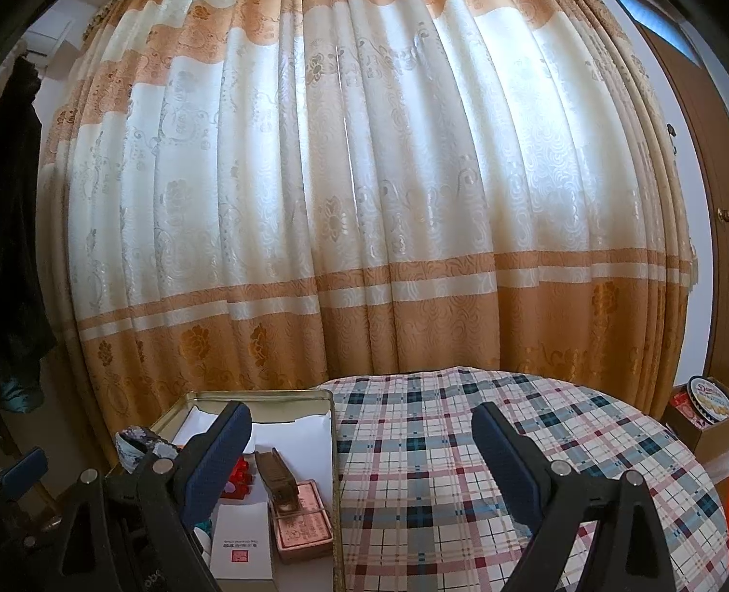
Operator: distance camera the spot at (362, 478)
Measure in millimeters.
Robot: 244 millimeters
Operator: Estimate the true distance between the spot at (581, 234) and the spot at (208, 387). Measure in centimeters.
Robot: 90.3 centimeters
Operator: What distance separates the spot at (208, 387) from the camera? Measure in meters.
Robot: 0.607 meters
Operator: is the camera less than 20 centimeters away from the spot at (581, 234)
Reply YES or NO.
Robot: NO
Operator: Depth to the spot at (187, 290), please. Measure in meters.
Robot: 0.584 meters
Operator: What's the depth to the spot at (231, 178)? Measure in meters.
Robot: 0.503 meters
